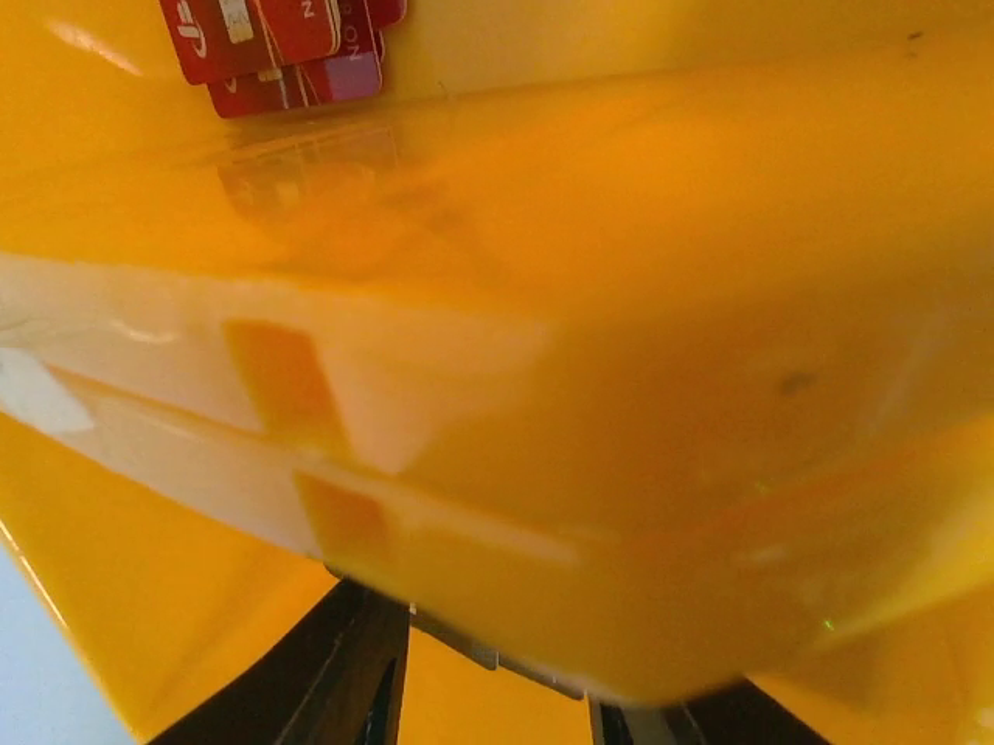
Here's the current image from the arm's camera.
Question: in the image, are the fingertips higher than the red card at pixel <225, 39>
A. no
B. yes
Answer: A

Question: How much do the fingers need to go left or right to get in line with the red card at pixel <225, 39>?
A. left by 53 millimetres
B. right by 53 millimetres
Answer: A

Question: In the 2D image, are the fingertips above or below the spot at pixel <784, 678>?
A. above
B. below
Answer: A

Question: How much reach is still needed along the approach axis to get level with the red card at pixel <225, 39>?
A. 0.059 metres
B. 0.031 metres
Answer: A

